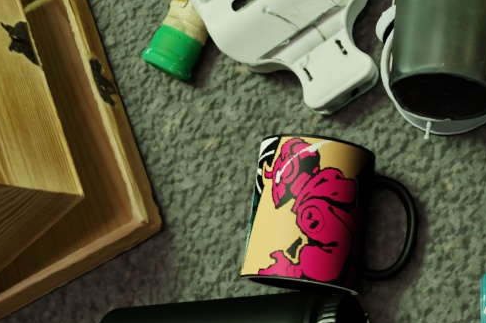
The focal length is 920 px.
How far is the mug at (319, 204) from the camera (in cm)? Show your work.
Edge pixels: (250, 217), (418, 217)
Actual span ≈ 11.8 cm
Span in pixels = 418 - 250 = 168 px
Depth = focal length · actual span / span in pixels = 920 · 11.8 / 168 = 64.6 cm
